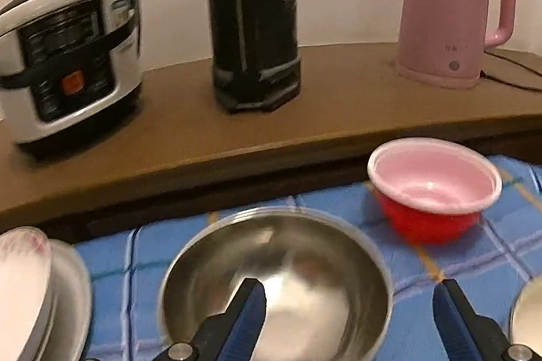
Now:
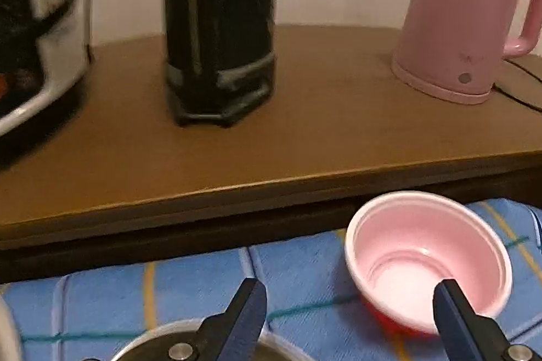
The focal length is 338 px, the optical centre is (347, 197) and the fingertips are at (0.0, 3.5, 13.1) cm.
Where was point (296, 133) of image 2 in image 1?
[324, 112]
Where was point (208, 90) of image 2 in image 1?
[253, 83]
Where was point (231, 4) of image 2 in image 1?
[266, 18]
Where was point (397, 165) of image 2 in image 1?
[406, 125]
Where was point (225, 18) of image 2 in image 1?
[262, 28]
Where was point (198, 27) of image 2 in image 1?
[244, 34]
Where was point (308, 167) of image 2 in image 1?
[338, 129]
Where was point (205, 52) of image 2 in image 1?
[249, 54]
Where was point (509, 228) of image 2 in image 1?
[506, 173]
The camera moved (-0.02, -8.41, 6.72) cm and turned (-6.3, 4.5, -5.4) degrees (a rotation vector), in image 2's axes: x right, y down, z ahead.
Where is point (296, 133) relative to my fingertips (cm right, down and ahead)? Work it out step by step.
Match in image 1: (324, 112)
Lens distortion: small
With the camera's turn undone = (324, 112) rotated by (6.3, -4.5, 5.4) degrees = (306, 67)
Shift in y = 67 - 133 = -66 px
Pixels from centre = 67 - 197 = -130 px
Depth = (focal length × move down - pixels from centre × move ahead) / shift = (338 × (-8.41) - (-130) × 6.72) / (-66) = (-2842.58 - (-873.6)) / (-66) = -1968.98 / (-66) = 29.8 cm
Right of the camera ≈ -4.6 cm
Down from the camera ≈ -5.8 cm
From the fingertips = (right, down, depth) - fingertips = (-4.6, -5.8, 29.8) - (0.0, 3.5, 13.1) = (-4.6, -9.3, 16.7) cm
Between the fingers? no
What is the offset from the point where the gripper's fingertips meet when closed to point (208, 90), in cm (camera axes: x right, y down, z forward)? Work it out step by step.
Match in image 1: (253, 83)
Lens distortion: significant, but it mostly cancels in the depth
With the camera's turn undone = (253, 83) rotated by (6.3, -4.5, 5.4) degrees = (232, 26)
Shift in y = 26 - 90 = -64 px
Pixels from centre = 26 - 197 = -171 px
Depth = (focal length × move down - pixels from centre × move ahead) / shift = (338 × (-8.41) - (-171) × 6.72) / (-64) = (-2842.58 - (-1149.12)) / (-64) = -1693.46 / (-64) = 26.5 cm
Right of the camera ≈ -12.0 cm
Down from the camera ≈ -9.3 cm
From the fingertips = (right, down, depth) - fingertips = (-12.0, -9.3, 26.5) - (0.0, 3.5, 13.1) = (-12.0, -12.8, 13.4) cm
Between the fingers? no
